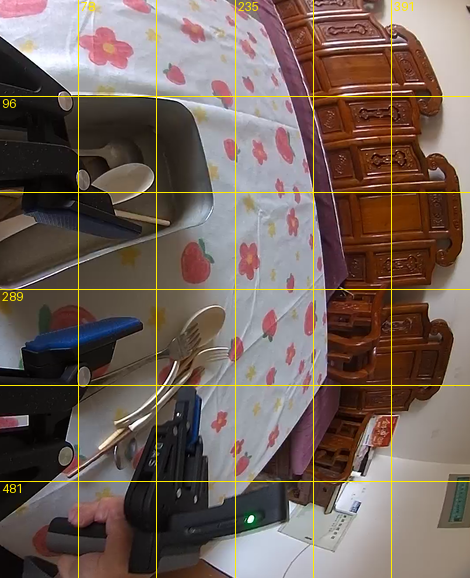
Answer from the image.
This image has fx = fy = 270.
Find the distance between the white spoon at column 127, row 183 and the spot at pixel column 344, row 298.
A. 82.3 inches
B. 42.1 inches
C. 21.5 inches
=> B
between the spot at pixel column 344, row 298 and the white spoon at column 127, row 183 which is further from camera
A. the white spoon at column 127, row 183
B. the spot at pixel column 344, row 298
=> B
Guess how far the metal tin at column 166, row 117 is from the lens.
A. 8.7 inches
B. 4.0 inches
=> A
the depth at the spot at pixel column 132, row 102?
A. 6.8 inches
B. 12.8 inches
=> A
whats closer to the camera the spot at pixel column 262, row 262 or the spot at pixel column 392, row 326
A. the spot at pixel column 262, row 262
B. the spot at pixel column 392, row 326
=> A
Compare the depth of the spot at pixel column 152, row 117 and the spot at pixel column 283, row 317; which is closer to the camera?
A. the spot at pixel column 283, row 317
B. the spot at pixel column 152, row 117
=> B
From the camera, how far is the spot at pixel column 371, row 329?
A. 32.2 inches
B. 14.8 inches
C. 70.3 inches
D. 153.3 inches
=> A
